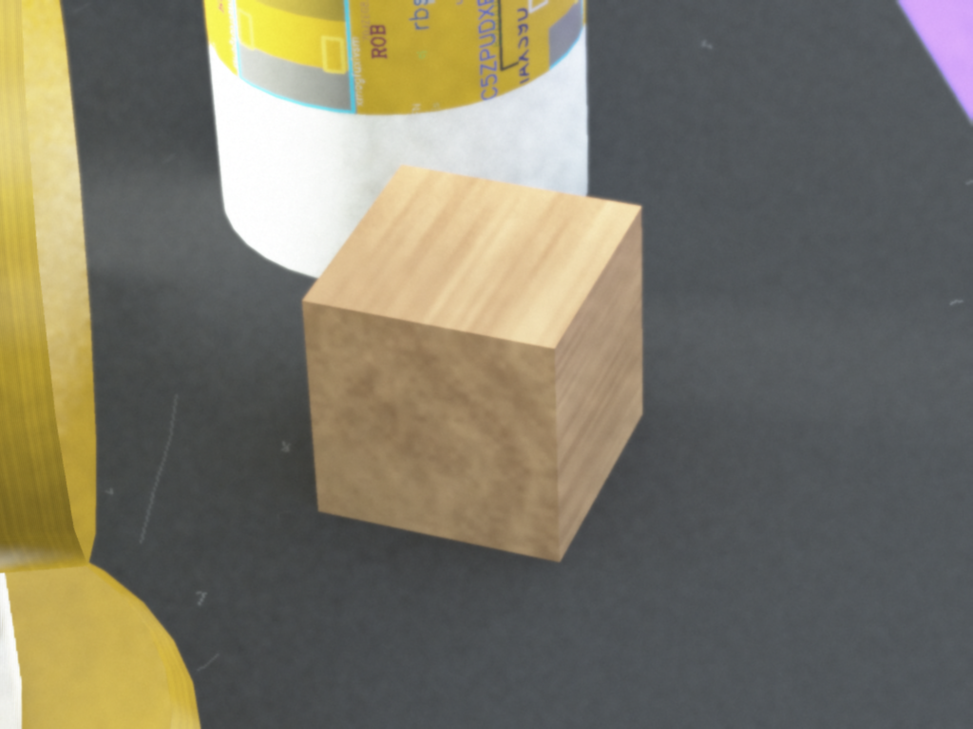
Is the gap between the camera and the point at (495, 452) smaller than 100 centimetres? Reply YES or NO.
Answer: YES
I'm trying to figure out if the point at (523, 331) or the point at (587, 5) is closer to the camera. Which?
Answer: point at (523, 331)
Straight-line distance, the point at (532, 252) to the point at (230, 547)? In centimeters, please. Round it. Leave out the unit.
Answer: 8
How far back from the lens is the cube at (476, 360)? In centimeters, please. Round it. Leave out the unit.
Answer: 56
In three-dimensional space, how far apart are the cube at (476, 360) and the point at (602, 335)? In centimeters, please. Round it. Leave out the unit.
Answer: 3
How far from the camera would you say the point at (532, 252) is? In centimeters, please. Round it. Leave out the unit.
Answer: 58
